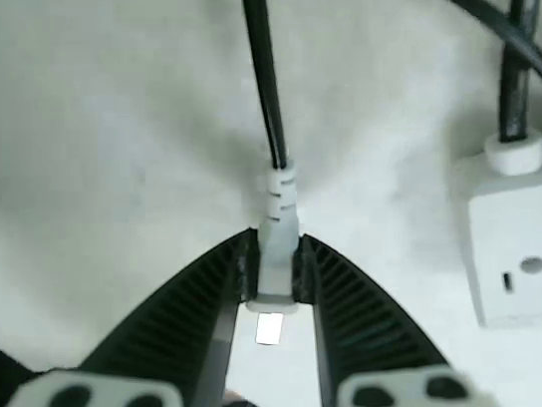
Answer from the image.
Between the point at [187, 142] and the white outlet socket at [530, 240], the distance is 0.091 metres.
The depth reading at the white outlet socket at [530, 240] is 0.109 metres.
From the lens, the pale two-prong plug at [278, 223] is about 0.125 metres away.
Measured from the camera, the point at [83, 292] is 0.173 metres away.
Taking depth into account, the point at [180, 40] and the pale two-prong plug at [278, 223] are 0.053 metres apart.
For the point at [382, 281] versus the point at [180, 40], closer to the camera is the point at [180, 40].
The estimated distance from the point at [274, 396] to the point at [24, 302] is 0.109 metres.
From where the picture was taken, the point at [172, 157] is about 0.129 metres away.
